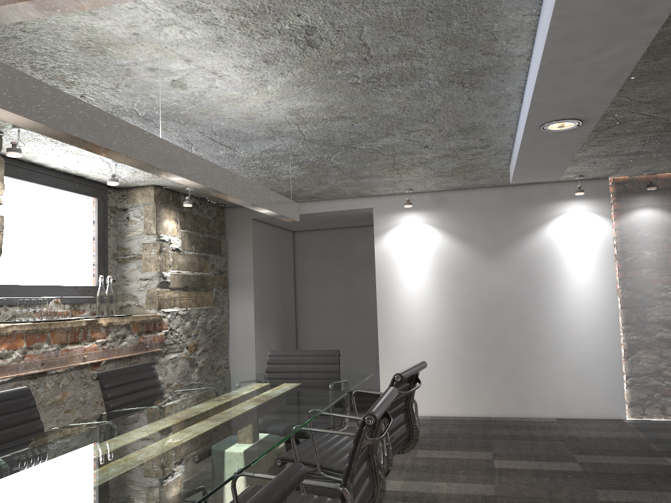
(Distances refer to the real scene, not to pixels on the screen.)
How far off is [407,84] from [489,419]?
11.8 feet

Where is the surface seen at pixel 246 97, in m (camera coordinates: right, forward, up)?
(-0.43, 2.85, 0.76)

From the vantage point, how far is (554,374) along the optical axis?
5.26m

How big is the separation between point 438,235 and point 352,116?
263cm

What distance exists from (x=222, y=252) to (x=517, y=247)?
9.61 feet

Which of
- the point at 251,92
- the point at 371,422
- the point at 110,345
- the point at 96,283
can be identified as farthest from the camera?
the point at 96,283

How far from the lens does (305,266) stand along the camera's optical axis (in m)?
7.35

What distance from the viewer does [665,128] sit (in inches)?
143

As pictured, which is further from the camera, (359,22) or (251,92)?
(251,92)

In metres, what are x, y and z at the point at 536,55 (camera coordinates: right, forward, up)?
(0.79, 2.27, 0.77)

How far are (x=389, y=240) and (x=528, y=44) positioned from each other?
136 inches

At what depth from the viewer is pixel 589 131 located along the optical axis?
125 inches

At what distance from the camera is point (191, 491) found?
138cm

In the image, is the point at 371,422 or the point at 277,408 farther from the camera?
the point at 277,408

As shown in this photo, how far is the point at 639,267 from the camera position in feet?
14.4

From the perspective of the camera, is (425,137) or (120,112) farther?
(425,137)

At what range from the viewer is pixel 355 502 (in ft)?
5.68

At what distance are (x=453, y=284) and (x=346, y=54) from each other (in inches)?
138

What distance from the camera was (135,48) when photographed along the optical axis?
2.26 meters

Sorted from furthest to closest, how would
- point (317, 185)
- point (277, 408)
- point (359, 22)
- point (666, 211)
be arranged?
point (317, 185) > point (666, 211) > point (277, 408) > point (359, 22)

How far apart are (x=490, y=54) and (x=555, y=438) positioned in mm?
3280

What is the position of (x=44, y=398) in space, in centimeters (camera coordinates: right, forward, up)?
(-174, 349, -88)

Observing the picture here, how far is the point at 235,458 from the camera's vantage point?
1.66m
